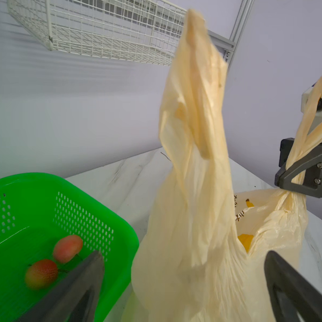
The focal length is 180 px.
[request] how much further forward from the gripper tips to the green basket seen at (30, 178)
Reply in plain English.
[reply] About 21.0 cm along the axis.
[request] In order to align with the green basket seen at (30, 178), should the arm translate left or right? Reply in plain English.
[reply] Left, judging by the image.
